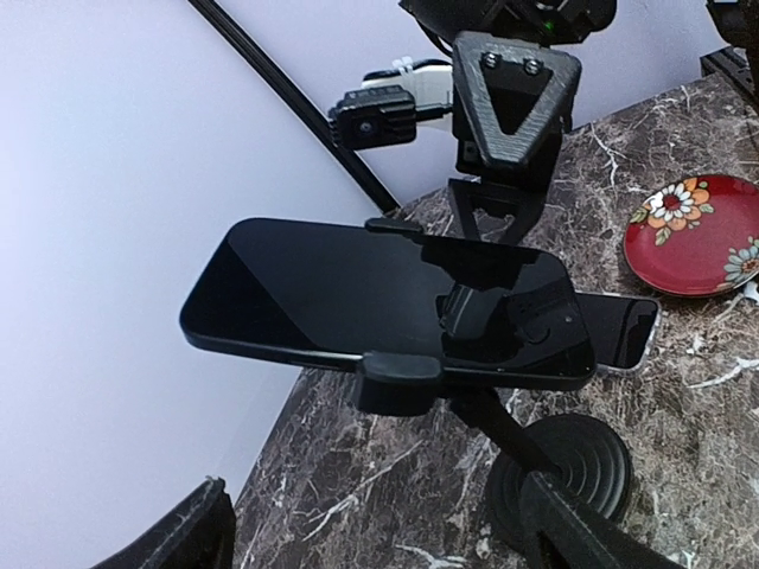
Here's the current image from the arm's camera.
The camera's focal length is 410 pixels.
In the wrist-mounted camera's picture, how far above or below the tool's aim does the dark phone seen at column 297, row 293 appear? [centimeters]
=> Up 2.8 cm.
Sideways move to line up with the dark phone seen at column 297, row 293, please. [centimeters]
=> Left 2.8 cm.
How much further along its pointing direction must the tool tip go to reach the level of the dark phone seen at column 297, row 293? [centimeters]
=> Around 6.3 cm.
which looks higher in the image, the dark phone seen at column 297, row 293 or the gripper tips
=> The dark phone seen at column 297, row 293.
